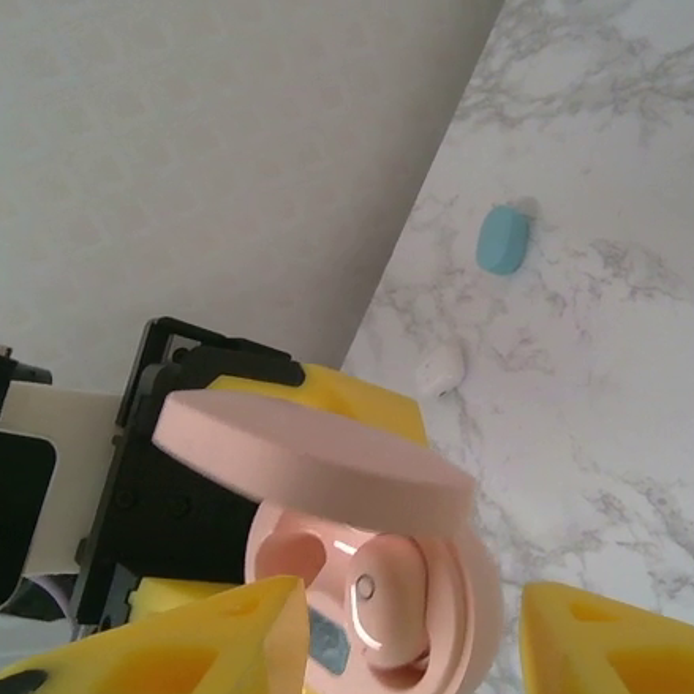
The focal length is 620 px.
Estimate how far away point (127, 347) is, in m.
0.678
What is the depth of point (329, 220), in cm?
74.0
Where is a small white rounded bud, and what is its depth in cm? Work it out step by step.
Position in the image: (440, 367)
Endpoints: (441, 347), (441, 396)
Span in the image = 396 − 347 = 49 px
True span ≈ 4.5 cm
Distance from the camera = focal length × true span ÷ span in the image = 620 × 4.5 ÷ 49 = 56.9 cm
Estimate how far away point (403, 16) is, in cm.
69.1
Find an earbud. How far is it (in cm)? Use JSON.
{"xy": [380, 603], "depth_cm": 10.4}
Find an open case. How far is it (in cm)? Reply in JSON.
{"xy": [316, 451], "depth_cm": 8.4}
